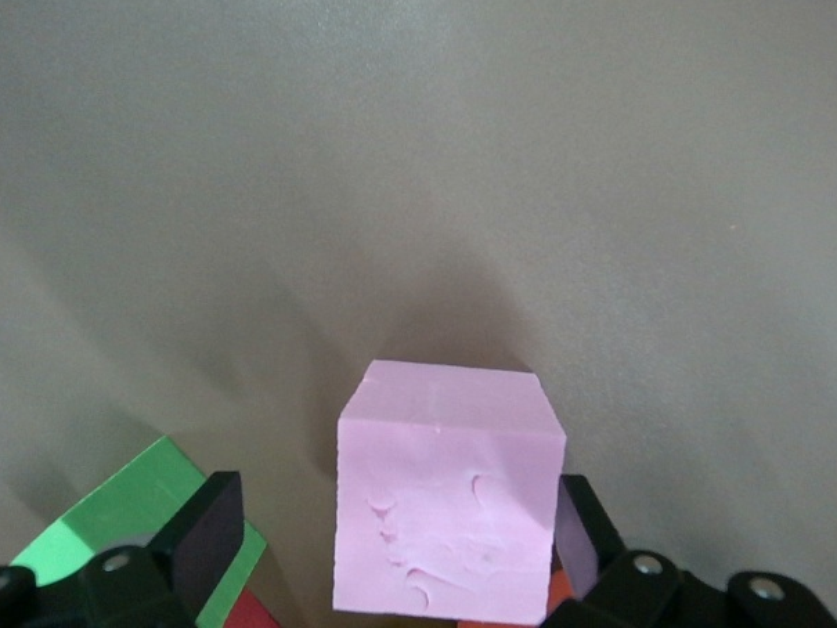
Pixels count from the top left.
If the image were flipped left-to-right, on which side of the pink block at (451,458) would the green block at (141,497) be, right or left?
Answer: Right.
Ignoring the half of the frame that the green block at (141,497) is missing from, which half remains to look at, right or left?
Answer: Left.
